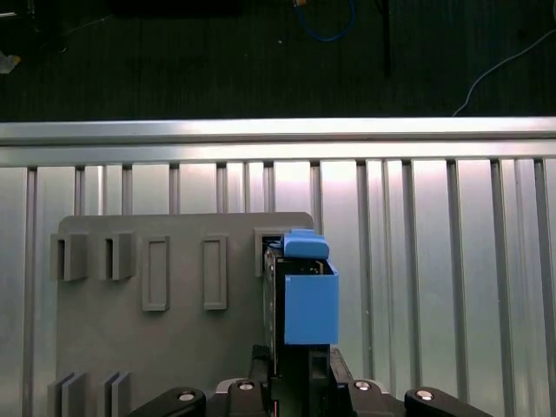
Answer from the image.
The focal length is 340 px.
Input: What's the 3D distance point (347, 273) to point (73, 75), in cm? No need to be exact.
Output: 117
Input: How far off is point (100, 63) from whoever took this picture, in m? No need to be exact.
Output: 1.09
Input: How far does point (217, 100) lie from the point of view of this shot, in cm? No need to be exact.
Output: 109
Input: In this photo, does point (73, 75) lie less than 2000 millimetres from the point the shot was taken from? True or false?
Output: True
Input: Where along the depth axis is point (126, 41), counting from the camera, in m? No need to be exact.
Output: 1.09
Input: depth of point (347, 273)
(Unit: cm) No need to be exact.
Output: 29
